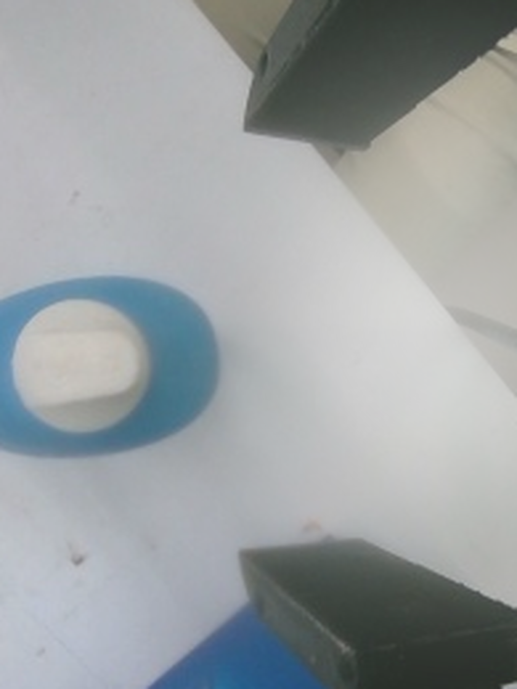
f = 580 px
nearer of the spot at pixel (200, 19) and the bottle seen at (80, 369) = The bottle seen at (80, 369).
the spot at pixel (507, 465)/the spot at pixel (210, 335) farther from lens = The spot at pixel (507, 465).
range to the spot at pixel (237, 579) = 12.8 in.
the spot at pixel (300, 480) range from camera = 13.1 in.
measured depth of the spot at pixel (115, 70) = 13.1 in.
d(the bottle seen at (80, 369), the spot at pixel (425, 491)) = 10.5 in.
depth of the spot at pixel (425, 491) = 13.4 in.
